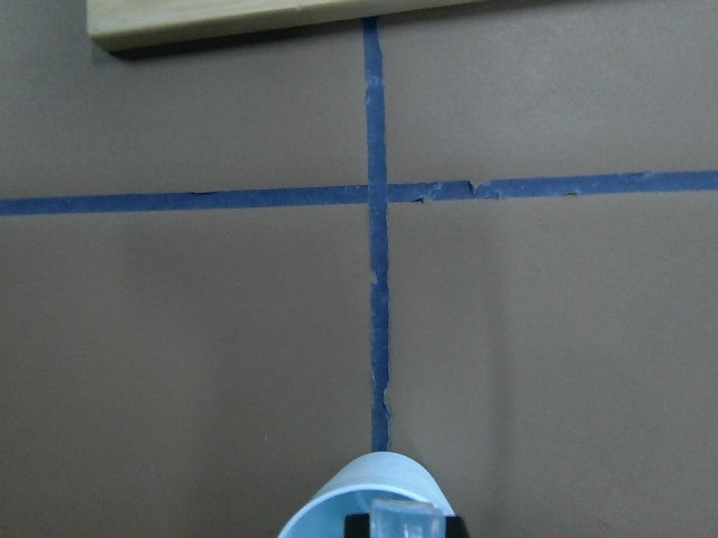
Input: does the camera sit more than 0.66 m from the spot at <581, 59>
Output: no
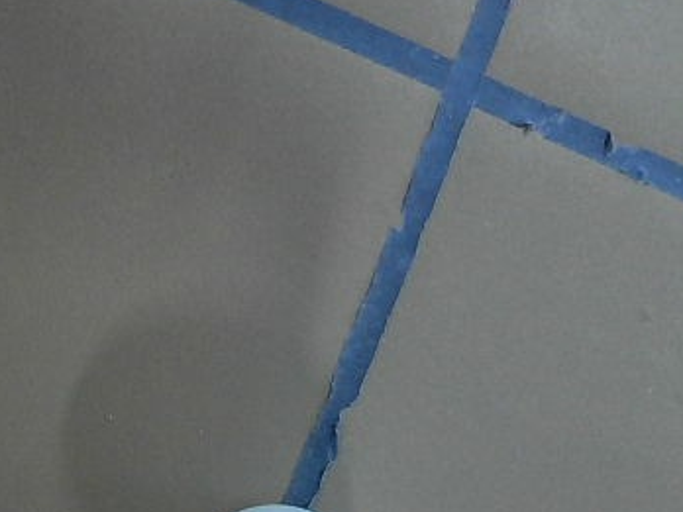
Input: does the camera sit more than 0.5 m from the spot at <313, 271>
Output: no
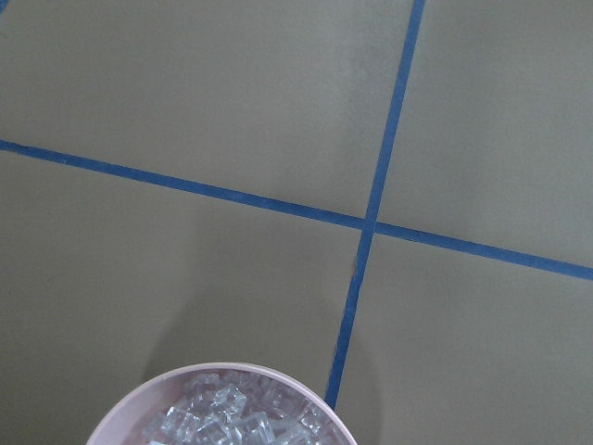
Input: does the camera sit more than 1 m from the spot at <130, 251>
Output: no
